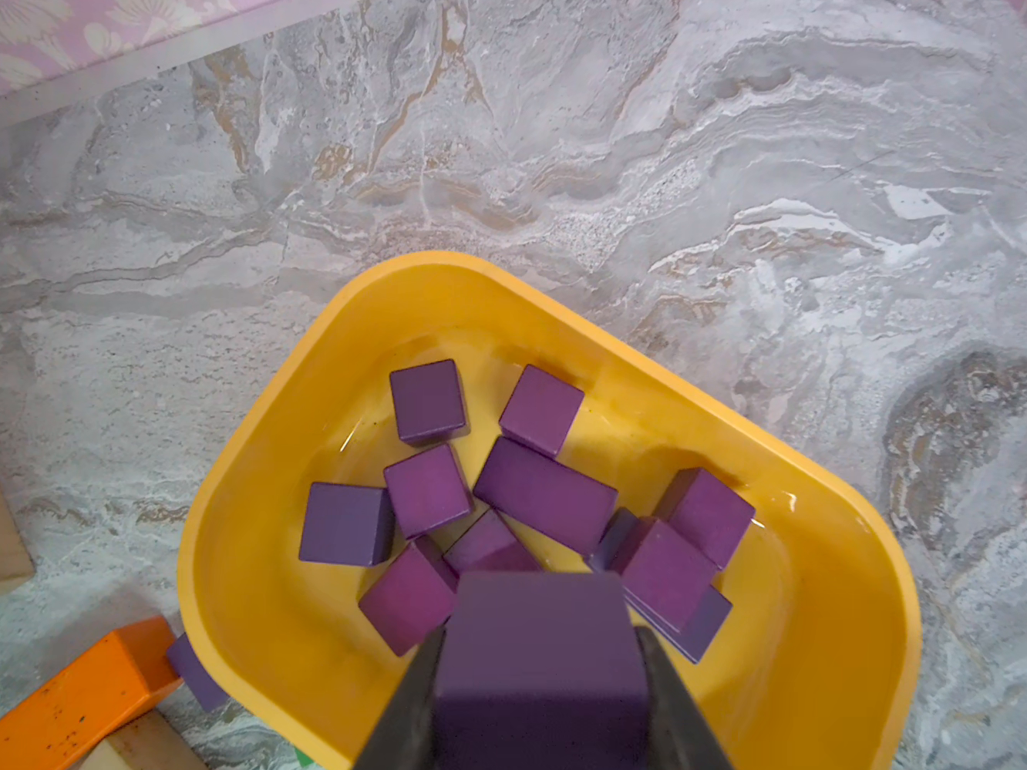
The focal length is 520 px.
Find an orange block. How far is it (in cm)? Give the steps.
Position in the image: (72, 712)
Opposite edges: (52, 679), (101, 740)
Apparent size = √((101 − 52)² + (740 − 679)²) = 78 px
Actual size ≈ 2.9 cm
Distance = focal length × actual size / apparent size = 520 × 2.9 / 78 = 19.3 cm
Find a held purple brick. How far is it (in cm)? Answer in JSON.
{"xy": [538, 671], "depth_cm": 7.4}
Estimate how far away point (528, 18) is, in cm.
31.4
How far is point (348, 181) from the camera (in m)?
0.284
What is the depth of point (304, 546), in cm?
20.9
